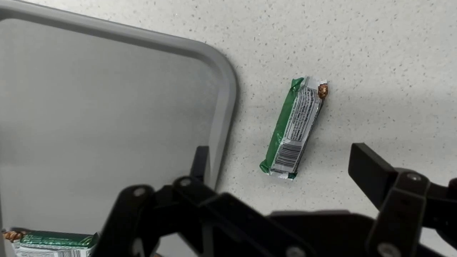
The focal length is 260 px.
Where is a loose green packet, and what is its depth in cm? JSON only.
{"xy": [292, 130], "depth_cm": 30.9}
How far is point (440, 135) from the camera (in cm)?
34.3
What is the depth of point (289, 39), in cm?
30.0
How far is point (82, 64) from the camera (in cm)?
30.2
